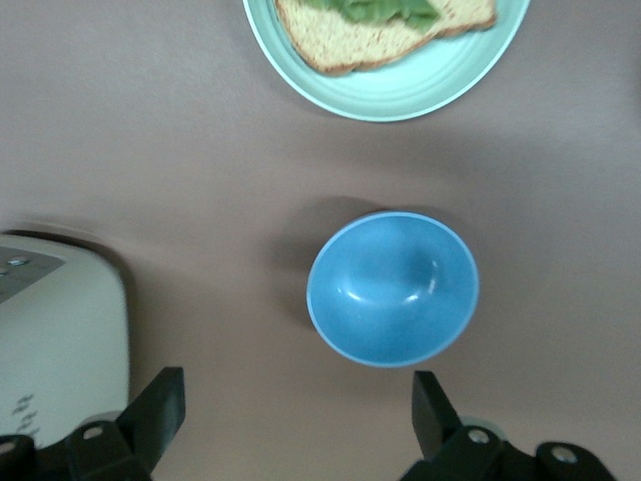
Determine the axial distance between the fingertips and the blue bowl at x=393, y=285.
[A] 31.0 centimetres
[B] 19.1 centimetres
B
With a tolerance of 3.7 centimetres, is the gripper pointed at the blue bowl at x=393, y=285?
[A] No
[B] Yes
A
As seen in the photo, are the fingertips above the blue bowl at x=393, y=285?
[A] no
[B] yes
A
